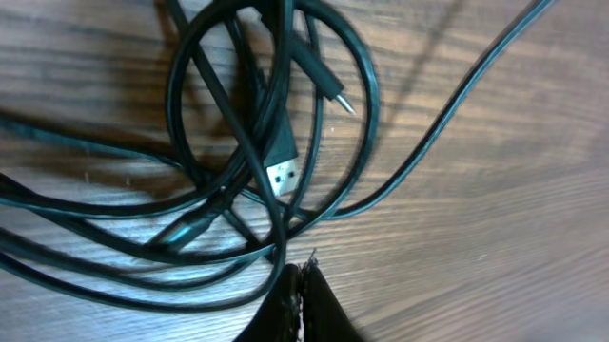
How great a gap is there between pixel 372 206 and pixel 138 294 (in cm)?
11.8

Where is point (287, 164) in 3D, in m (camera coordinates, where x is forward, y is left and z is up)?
(0.135, 0.008, 0.003)

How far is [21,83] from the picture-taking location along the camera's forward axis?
94 millimetres

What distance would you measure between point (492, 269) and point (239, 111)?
0.225 metres

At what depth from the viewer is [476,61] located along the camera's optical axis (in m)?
0.157

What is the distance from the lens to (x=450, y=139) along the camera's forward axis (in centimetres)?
17.0

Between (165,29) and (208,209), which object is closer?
(165,29)

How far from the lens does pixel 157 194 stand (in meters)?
0.121

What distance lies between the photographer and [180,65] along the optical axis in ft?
0.347

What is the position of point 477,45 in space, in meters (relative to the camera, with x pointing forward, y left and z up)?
(0.154, -0.086, 0.064)

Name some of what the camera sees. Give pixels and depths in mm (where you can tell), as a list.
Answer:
- cables [276, 142]
- desk [495, 237]: 220 mm

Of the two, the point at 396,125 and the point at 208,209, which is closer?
the point at 208,209

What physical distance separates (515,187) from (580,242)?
5.30 inches

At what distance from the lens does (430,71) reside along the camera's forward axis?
149 mm

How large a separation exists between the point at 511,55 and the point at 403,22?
7.4 centimetres

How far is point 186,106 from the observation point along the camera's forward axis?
0.374ft

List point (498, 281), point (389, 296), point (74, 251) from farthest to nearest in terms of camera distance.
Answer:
1. point (498, 281)
2. point (389, 296)
3. point (74, 251)

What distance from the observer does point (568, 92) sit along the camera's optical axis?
0.635ft
